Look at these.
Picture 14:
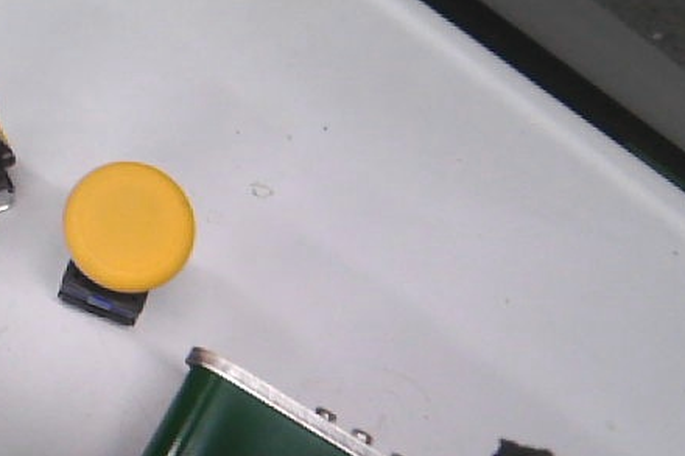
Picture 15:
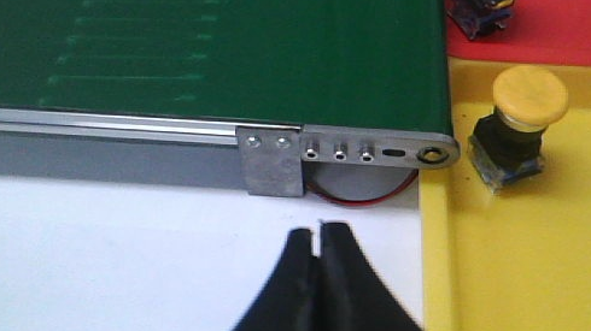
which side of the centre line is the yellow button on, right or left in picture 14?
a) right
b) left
b
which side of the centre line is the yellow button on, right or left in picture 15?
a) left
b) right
b
